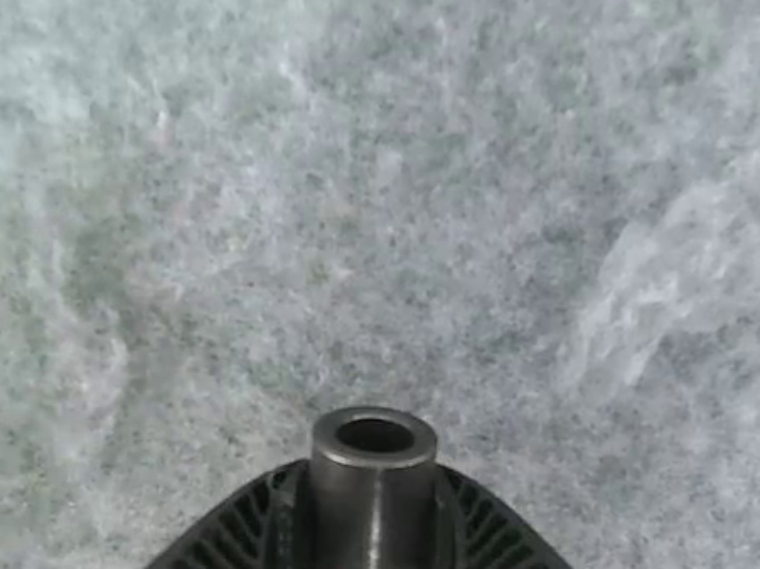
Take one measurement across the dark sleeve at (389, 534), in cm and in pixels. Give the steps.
True size ≈ 1.8 cm
Edges: (316, 531), (432, 536)
Size in pixels = √((432 - 316)² + (536 - 531)²) = 116 px
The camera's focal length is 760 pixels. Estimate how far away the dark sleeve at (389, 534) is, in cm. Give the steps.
Depth = focal length · true size / size in pixels = 760 · 1.8 / 116 = 11.8 cm
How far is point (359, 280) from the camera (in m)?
0.132
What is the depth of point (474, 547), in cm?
10.9
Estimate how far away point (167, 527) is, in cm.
14.0
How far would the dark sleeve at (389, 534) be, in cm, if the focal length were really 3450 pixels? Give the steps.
Depth = focal length · true size / size in pixels = 3450 · 1.8 / 116 = 53.5 cm
